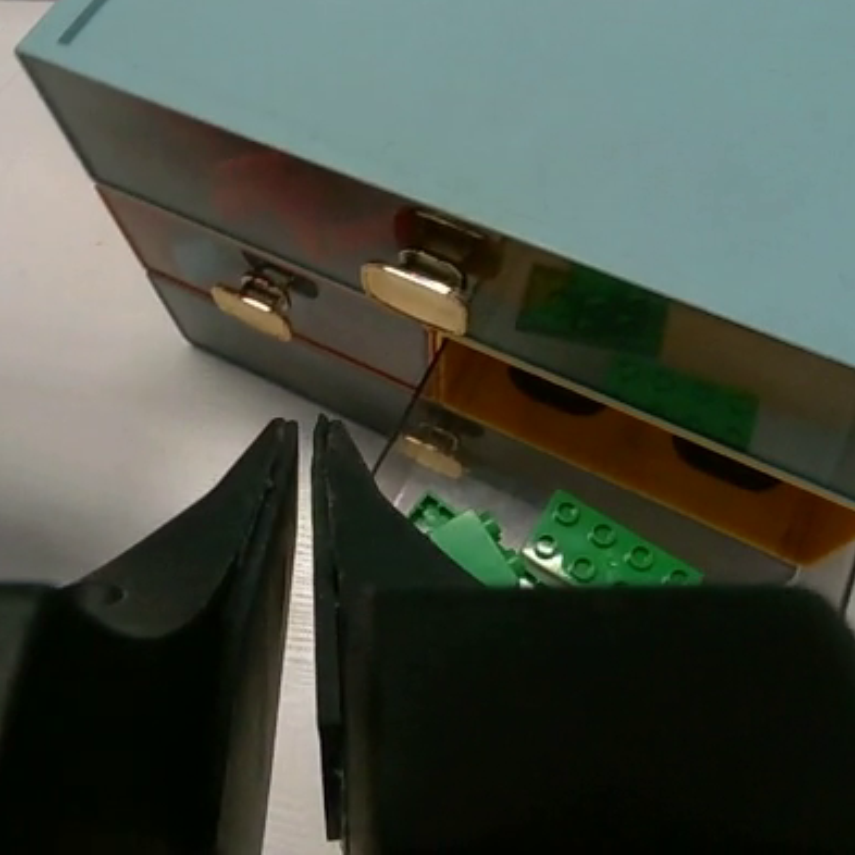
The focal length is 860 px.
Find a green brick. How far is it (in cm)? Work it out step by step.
Location: (716, 410)
Opposite edges: (609, 376), (754, 425)
Span in the image = √((754 - 609)² + (425 - 376)²) = 153 px
Actual span ≈ 4.7 cm
Depth = focal length · actual span / span in the image = 860 · 4.7 / 153 = 26.4 cm
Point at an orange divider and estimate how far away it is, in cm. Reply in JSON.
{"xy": [784, 518], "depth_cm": 34.2}
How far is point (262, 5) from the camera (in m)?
0.298
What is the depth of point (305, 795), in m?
0.391
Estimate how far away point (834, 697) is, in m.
0.031
